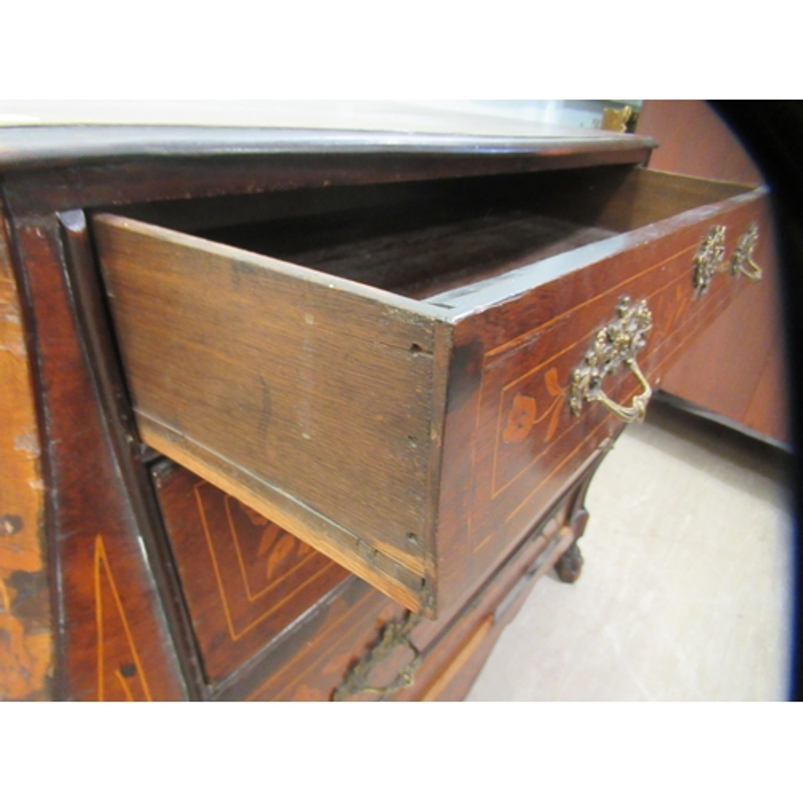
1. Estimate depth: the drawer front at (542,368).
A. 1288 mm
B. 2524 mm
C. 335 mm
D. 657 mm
D
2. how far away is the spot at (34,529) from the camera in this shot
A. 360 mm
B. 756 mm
B
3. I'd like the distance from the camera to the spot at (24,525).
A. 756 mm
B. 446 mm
A
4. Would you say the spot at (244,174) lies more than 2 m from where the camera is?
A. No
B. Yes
A
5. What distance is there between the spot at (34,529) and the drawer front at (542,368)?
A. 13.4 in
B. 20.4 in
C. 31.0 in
B
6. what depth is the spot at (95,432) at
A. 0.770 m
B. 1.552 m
A
